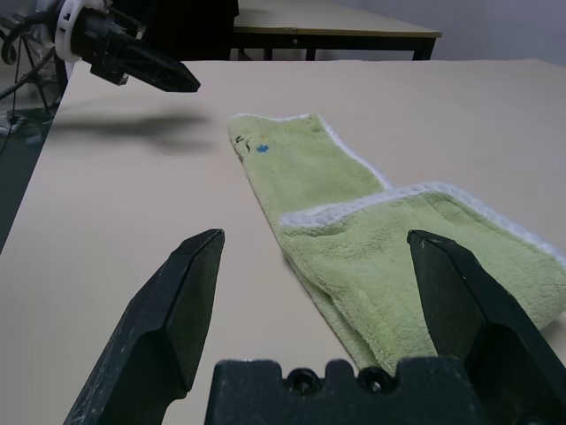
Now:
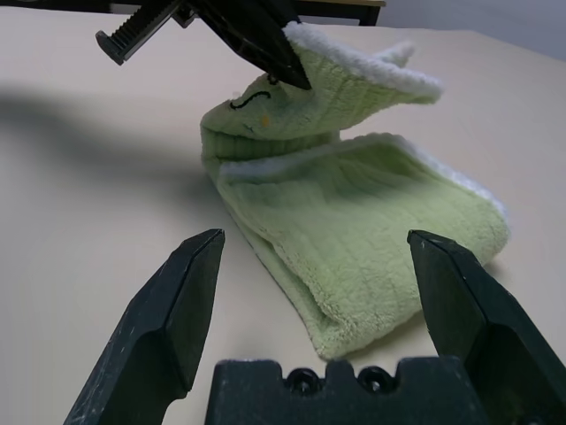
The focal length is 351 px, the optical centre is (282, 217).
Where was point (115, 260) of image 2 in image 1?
hidden
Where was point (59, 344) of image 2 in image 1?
hidden
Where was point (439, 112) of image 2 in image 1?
[495, 148]
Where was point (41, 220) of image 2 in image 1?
[126, 265]
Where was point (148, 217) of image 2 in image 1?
hidden
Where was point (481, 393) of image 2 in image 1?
on the gripper
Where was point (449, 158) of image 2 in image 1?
[508, 201]
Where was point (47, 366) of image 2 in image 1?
hidden
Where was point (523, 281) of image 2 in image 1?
out of view
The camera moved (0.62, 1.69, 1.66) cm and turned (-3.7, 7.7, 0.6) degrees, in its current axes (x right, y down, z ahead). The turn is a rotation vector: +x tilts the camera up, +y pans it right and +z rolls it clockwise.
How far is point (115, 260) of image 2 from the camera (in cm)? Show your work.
In image 1: hidden, so can't triangulate
Depth by eye ≈ 17.9 cm
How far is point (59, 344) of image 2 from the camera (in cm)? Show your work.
In image 1: hidden, so can't triangulate
Depth by eye ≈ 14.2 cm
